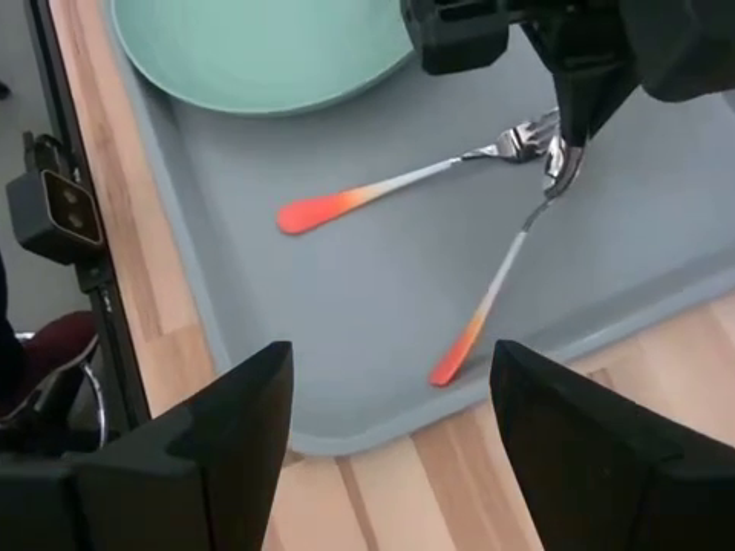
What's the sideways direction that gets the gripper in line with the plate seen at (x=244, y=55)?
Left.
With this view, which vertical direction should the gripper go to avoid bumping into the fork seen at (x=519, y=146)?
Down.
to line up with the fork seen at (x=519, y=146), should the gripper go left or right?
Right.
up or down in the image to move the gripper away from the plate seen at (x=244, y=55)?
Down.
